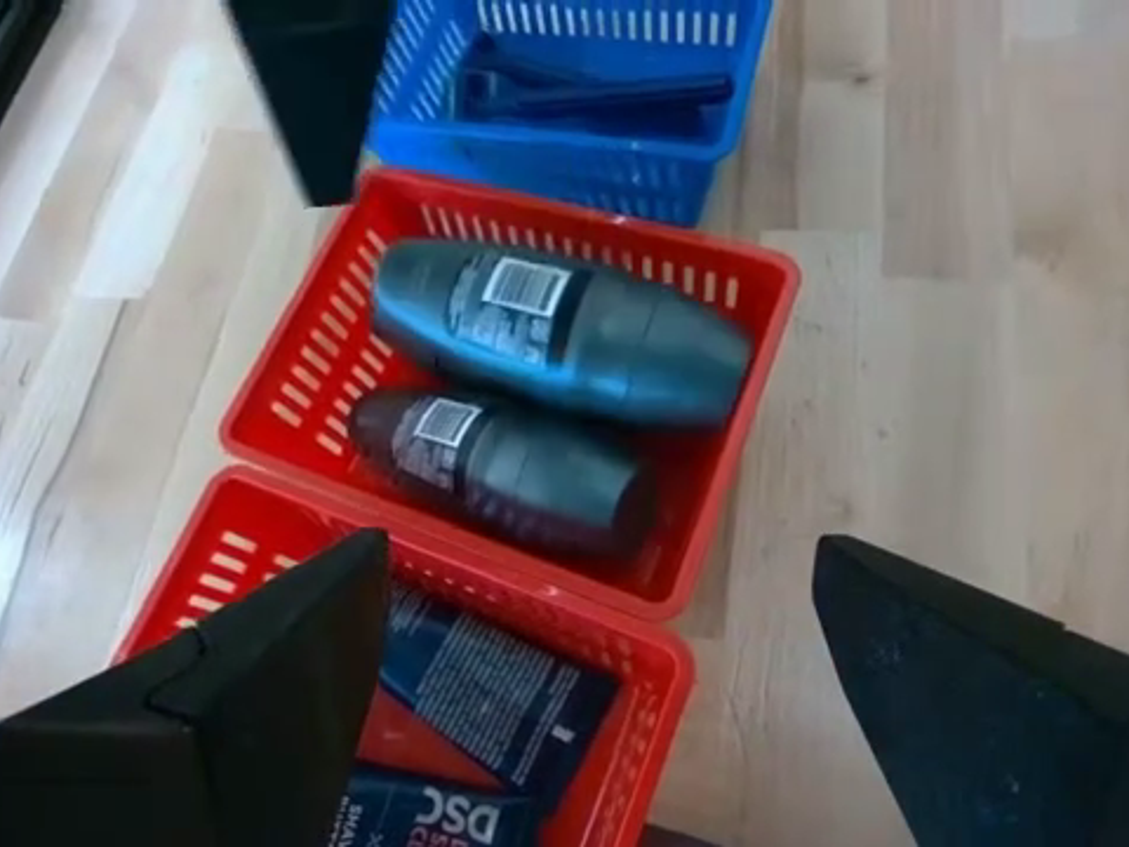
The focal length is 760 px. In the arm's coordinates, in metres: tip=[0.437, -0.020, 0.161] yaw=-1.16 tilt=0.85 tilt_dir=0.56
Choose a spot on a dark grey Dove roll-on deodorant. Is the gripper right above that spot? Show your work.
Dark grey Dove roll-on deodorant: at (532, 321)
Going straight down, the gripper lands at: (653, 724)
Gap right in the image ≈ -0.027 m
Gap up in the image ≈ 0.113 m
Image right, in the arm's axes = (cos(yaw), sin(yaw)) = (cos(-1.16), sin(-1.16)) = (0.399, -0.917)
Image up, in the arm's axes = (-sin(yaw), cos(yaw)) = (0.917, 0.399)
Move = gap right × image right + gap up × image up = -0.027 × (0.399, -0.917) + 0.113 × (0.917, 0.399) = (0.093, 0.070) m
Target = tip + move = (0.437, -0.020) + (0.093, 0.070) = (0.530, 0.050) m
Distance to move = √(0.093² + 0.070²) = 0.116 m
Lined up (within 0.02 m)? 0.116 ≥ 0.02, so no
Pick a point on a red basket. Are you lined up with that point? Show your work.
Red basket: at (328, 361)
Going straight down, the gripper lands at: (653, 724)
Gap right in the image ≈ -0.107 m
Gap up in the image ≈ 0.120 m
Image right, in the arm's axes = (cos(yaw), sin(yaw)) = (cos(-1.16), sin(-1.16)) = (0.399, -0.917)
Image up, in the arm's axes = (-sin(yaw), cos(yaw)) = (0.917, 0.399)
Move = gap right × image right + gap up × image up = -0.107 × (0.399, -0.917) + 0.120 × (0.917, 0.399) = (0.067, 0.146) m
Target = tip + move = (0.437, -0.020) + (0.067, 0.146) = (0.504, 0.126) m
Distance to move = √(0.067² + 0.146²) = 0.161 m
Lined up (within 0.02 m)? 0.161 ≥ 0.02, so no
